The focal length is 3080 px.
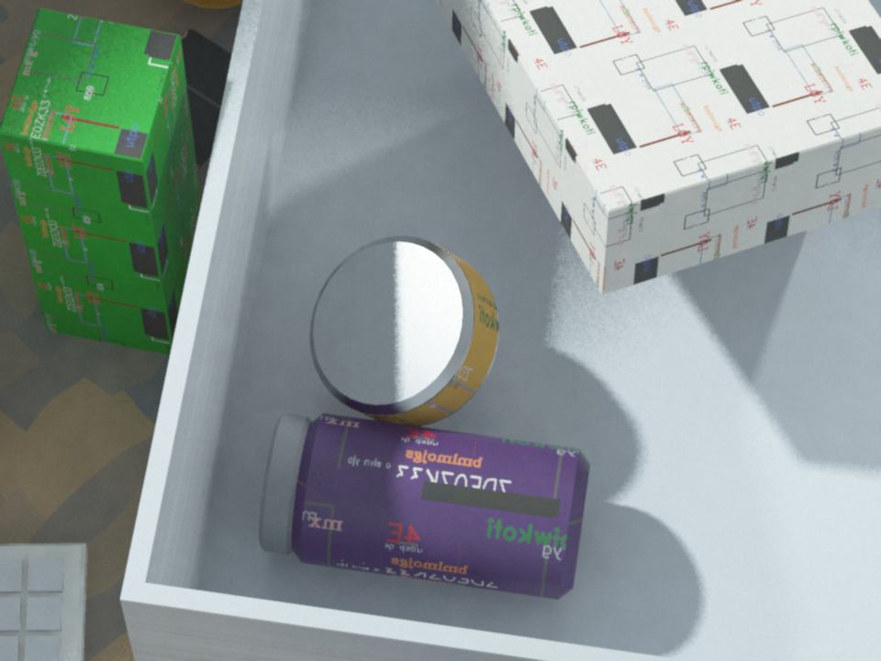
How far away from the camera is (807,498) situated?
1.459 m

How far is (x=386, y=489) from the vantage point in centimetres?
138.5

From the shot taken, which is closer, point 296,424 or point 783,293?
point 296,424

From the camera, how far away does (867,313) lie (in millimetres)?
1502

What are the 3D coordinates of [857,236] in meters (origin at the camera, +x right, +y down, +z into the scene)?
(0.206, -0.046, 1.520)

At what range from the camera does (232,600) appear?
49.46 inches

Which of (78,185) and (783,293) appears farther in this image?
(783,293)

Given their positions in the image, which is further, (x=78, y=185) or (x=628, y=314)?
(x=628, y=314)

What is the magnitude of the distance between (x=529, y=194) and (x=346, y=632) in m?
0.346

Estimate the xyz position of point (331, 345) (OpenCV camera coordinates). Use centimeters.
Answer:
(-5.0, 0.7, 142.2)

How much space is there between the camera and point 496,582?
1398 millimetres

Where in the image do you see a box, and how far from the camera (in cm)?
[104,177], 133.5 cm

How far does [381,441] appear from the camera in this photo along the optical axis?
1397mm

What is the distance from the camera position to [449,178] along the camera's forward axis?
1532mm

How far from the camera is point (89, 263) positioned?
141.7 centimetres

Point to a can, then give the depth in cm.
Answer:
(404, 331), 140.7 cm

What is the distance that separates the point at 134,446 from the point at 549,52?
276 mm

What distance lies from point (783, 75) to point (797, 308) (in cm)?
15.3

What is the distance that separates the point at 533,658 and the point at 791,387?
0.291 meters
